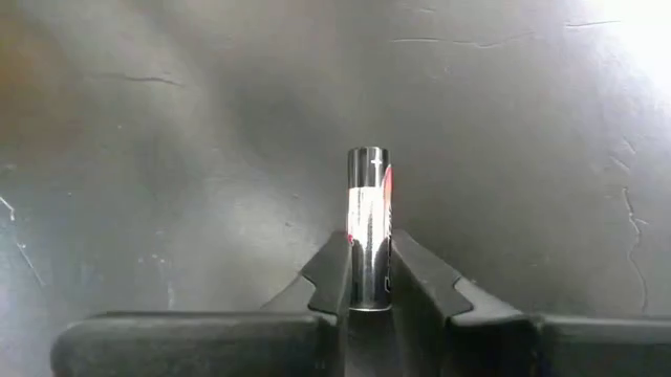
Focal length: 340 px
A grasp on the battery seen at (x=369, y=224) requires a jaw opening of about 1.3 cm.
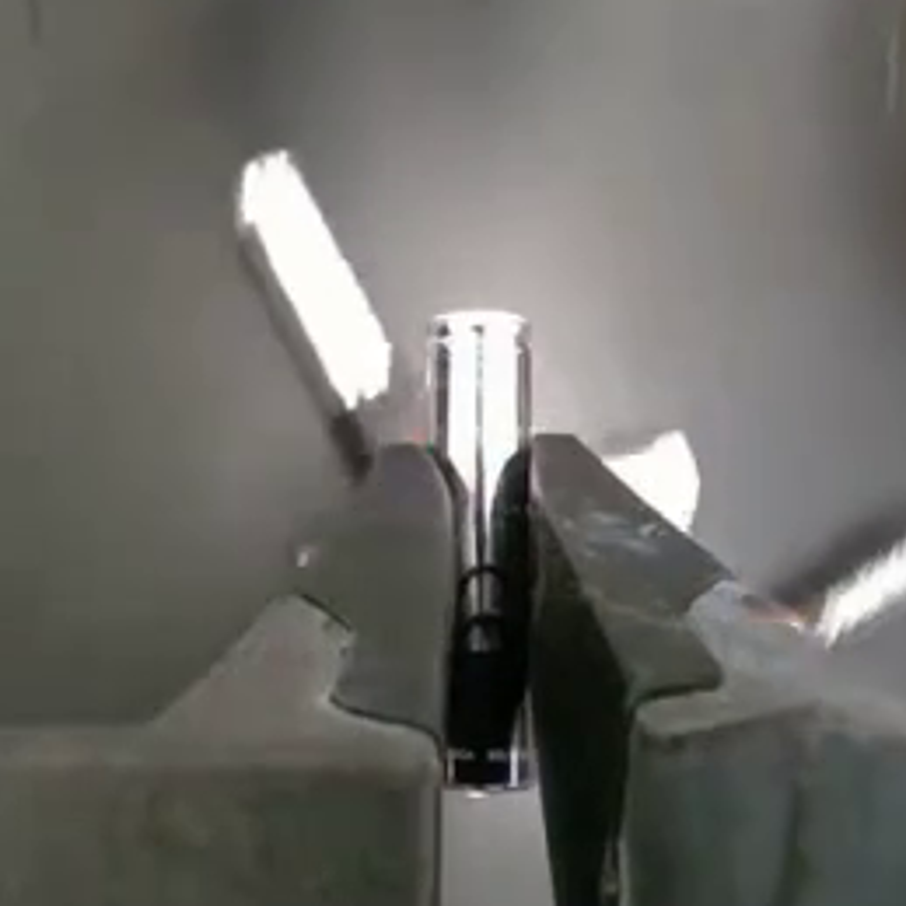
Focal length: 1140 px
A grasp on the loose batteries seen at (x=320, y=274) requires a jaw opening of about 1.3 cm.
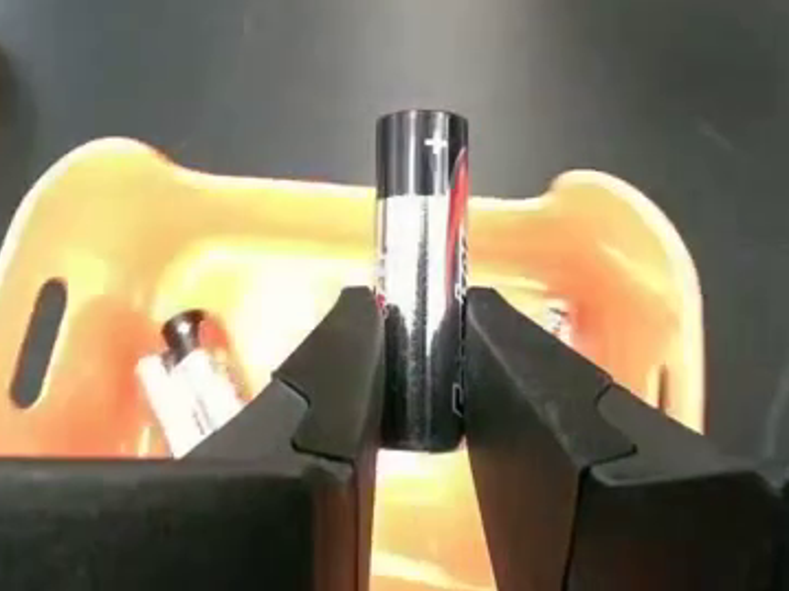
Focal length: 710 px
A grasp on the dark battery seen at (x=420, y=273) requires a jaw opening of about 1.2 cm.
